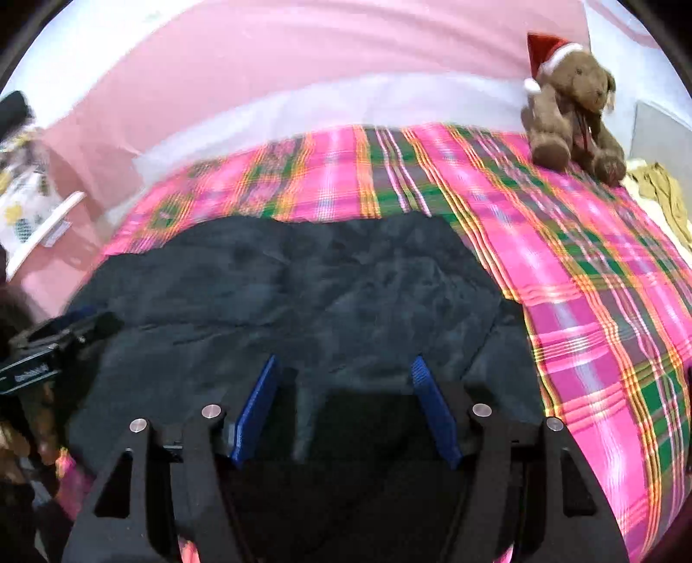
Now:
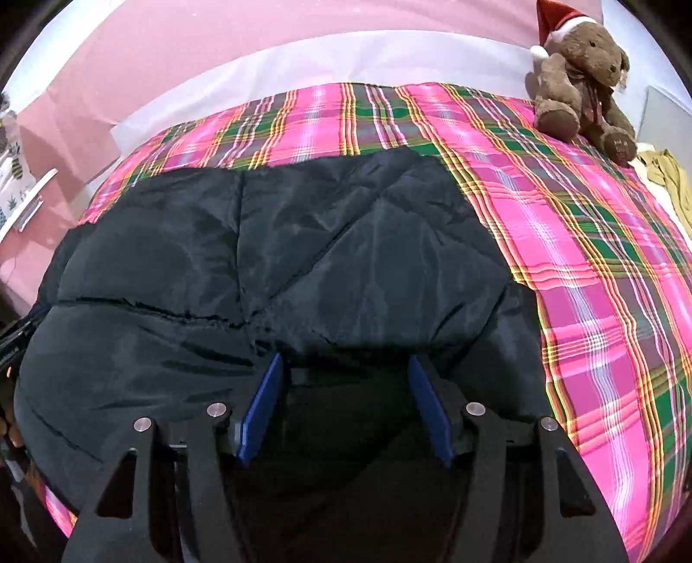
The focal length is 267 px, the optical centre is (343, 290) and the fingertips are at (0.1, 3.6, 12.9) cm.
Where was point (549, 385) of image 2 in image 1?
[537, 379]
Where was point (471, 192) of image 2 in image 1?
[470, 230]
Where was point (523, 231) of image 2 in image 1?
[514, 260]
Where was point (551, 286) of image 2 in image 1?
[537, 302]
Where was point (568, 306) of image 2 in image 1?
[552, 317]
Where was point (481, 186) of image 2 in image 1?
[479, 223]
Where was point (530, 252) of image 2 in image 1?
[520, 276]
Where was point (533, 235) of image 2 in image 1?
[523, 262]
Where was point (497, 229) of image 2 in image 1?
[492, 260]
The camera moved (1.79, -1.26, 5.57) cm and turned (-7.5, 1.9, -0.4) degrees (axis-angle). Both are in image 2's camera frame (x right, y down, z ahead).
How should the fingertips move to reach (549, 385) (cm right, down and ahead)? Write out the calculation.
Same point in image 1: (537, 379)
Lens distortion: noticeable, but triangulation still works here
Without the rotation = (537, 379) rotated by (7.5, -1.9, 0.4) degrees = (517, 341)
Parallax in y = 341 - 385 = -44 px
Pixels from centre = 341 - 290 = 51 px
Depth = (focal length · move down - pixels from centre · move ahead) / parallax = (267 · (-1.26) - 51 · 5.57) / (-44) = (-336.42 - 284.07) / (-44) = -620.49 / (-44) = 14.1 cm
Right of the camera ≈ 14.9 cm
Down from the camera ≈ 6.8 cm
From the fingertips = (right, down, depth) - fingertips = (14.9, 6.8, 14.1) - (0.1, 3.6, 12.9) = (14.8, 3.2, 1.2) cm
Between the fingers? no
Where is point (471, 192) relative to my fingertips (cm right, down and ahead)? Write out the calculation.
Same point in image 1: (470, 230)
Lens distortion: too large to triangulate
Depth ≈ 26.1 cm
Right of the camera ≈ 14.4 cm
Down from the camera ≈ -11.1 cm
From the fingertips = (right, down, depth) - fingertips = (14.4, -11.1, 26.1) - (0.1, 3.6, 12.9) = (14.3, -14.7, 13.2) cm
Between the fingers? no
